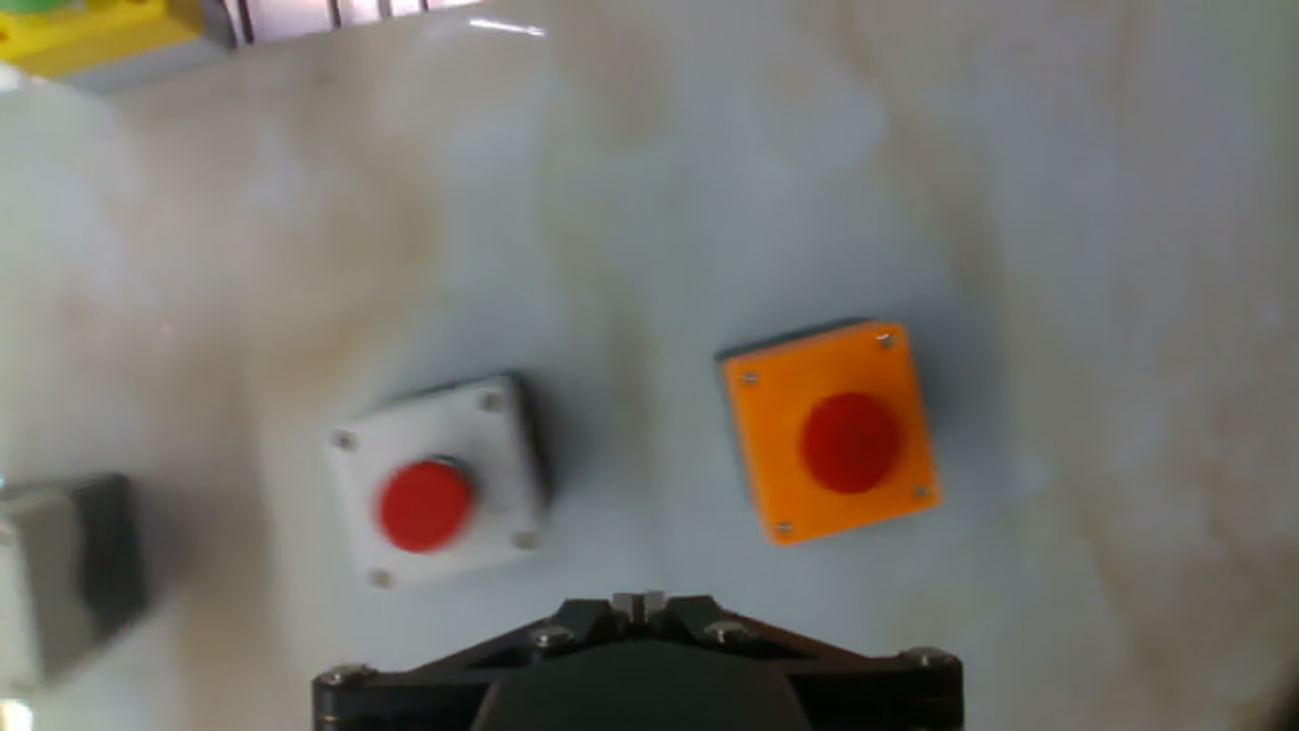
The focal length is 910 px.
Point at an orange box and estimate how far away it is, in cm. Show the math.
Location: (823, 384)
Edge pixels: (740, 452), (923, 406)
Apparent size = sqrt((923 - 740)^2 + (452 - 406)^2) = 189 px
True size ≈ 7.2 cm
Distance from the camera = focal length * true size / apparent size = 910 * 7.2 / 189 = 34.7 cm
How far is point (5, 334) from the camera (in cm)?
38.4
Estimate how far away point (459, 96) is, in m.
0.396
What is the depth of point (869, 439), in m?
0.340
